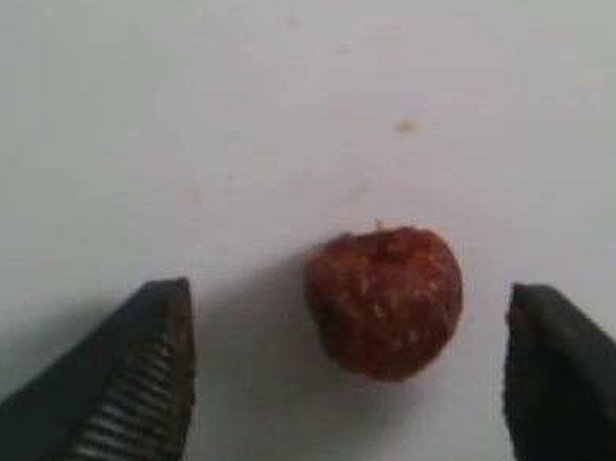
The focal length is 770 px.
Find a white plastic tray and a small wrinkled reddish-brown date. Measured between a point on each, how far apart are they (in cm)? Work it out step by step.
White plastic tray: pixel (152, 18), depth: about 12.5 cm
Small wrinkled reddish-brown date: pixel (386, 289), depth: about 11.5 cm
Offset across the image: about 5.6 cm
Depth offset = 12.5 - 11.5 = 1.0 cm
Total distance = sqrt(offset across the image^2 + depth offset^2) = sqrt(5.6^2 + 1.0^2) = 5.7 cm
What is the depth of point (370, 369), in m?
0.116
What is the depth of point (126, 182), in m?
0.126
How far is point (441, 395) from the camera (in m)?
0.137
